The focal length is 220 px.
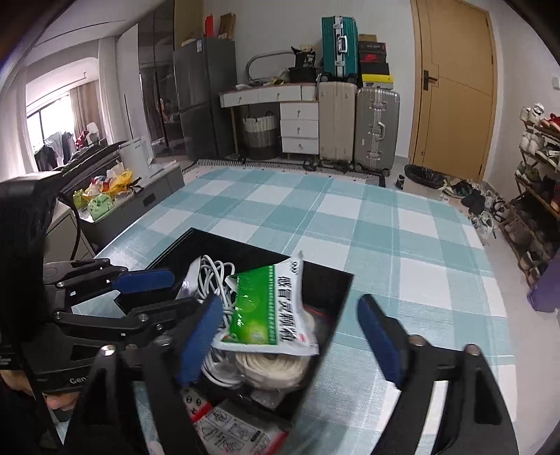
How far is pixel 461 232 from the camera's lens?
1.041 feet

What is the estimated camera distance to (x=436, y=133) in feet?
5.157

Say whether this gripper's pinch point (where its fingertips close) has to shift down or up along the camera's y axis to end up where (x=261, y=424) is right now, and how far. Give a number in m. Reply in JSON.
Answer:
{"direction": "down", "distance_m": 0.098}

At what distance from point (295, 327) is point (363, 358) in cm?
9.7

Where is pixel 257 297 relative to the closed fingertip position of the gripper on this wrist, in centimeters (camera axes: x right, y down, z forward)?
(-2.4, 0.2, 1.8)

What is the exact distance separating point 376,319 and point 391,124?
1.743 meters

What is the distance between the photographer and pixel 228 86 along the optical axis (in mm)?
1811

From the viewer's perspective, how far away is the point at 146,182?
830 mm

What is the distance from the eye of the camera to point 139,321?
0.098 m

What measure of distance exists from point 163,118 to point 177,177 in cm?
200.5

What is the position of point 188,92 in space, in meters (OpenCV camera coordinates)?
(-1.099, -1.614, 1.702)

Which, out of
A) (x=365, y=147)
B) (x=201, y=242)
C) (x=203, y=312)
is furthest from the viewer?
(x=365, y=147)

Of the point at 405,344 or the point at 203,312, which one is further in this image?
the point at 203,312

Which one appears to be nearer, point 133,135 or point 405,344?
point 405,344

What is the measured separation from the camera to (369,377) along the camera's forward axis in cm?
15.8

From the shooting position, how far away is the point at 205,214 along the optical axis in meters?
0.386

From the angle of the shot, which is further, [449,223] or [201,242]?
[449,223]

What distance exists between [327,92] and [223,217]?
5.214ft

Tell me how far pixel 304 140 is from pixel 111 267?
6.141 ft

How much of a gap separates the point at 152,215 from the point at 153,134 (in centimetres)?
293.1

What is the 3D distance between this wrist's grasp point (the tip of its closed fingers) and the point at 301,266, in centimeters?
4.1

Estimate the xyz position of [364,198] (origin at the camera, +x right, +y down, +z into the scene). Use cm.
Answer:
(15.0, -9.0, 41.4)

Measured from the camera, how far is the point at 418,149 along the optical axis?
5.805 ft

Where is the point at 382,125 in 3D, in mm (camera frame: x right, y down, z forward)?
(710, -904, 1382)

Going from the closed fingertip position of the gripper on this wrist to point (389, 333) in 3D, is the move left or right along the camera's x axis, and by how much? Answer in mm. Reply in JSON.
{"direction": "right", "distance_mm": 39}

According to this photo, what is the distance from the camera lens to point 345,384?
155 millimetres

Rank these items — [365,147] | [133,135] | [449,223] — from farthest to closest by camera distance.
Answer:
[133,135] → [365,147] → [449,223]
